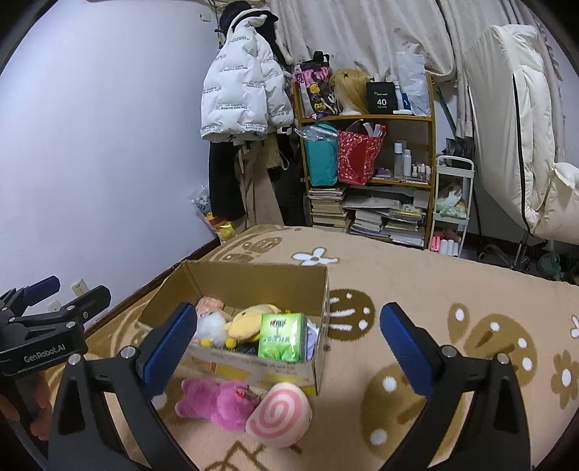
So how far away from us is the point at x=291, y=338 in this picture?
Approx. 23.5 cm.

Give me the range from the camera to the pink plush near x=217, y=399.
Approx. 21.2 cm.

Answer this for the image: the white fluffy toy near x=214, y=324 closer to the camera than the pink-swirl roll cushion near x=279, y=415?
No.

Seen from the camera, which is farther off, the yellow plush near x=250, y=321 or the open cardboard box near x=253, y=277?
The open cardboard box.

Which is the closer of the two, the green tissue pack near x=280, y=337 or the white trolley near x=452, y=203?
The green tissue pack.

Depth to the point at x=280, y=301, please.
Approx. 35.1 cm.

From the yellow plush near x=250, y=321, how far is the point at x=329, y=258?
Approx. 28.0 cm.

